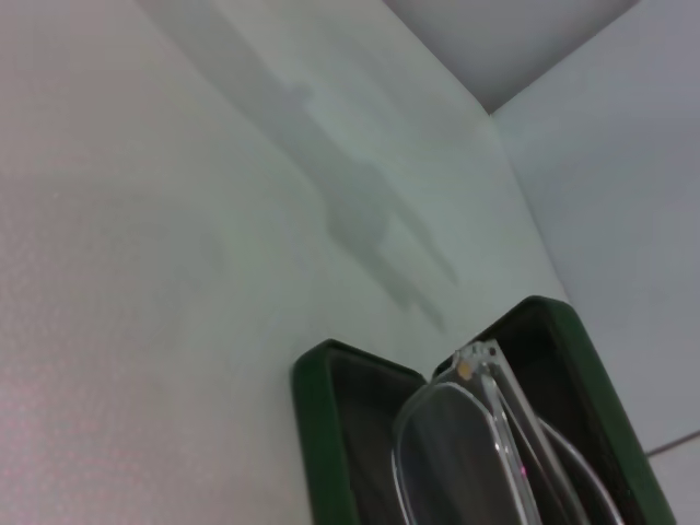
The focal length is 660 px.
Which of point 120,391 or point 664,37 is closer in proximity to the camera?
point 120,391

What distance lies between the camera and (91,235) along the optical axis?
188 mm

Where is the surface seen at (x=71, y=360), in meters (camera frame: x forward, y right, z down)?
(0.162, -0.069, 0.023)

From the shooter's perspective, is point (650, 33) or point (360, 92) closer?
point (360, 92)

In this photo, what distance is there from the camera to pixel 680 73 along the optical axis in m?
0.57

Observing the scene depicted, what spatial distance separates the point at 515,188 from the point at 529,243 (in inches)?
3.50

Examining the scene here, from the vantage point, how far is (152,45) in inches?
10.54

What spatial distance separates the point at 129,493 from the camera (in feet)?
0.51

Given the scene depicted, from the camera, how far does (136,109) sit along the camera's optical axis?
0.774 feet

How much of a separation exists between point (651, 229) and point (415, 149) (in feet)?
0.66

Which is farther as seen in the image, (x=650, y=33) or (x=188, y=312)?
(x=650, y=33)

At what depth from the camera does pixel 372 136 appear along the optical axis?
415mm

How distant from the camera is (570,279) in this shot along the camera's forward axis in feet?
1.81

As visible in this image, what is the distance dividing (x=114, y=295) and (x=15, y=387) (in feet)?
0.13

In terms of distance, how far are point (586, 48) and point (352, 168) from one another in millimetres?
409

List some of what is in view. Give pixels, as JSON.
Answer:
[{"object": "open green glasses case", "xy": [314, 436]}, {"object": "clear glasses", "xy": [452, 455]}]

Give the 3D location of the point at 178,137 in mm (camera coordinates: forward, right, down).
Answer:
(247, -66, -48)

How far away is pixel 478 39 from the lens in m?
0.68
